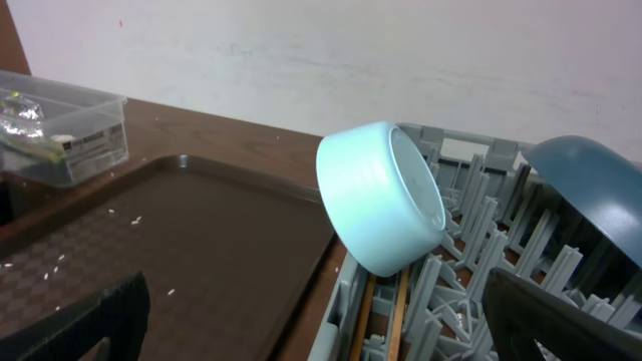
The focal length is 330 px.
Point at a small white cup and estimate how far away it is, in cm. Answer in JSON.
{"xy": [377, 186], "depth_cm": 20.2}
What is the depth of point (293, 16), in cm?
56.8
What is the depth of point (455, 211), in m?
0.433
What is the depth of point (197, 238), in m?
0.361
